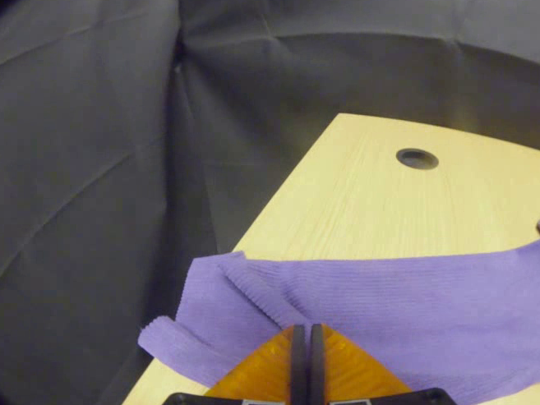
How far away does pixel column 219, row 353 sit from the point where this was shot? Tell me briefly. 138 mm or so.
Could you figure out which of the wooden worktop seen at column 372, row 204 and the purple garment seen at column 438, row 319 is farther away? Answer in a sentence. The wooden worktop lies farther out.
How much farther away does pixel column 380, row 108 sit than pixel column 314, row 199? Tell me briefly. Looks like 152 mm.
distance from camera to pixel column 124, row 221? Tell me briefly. Roughly 560 mm from the viewpoint.
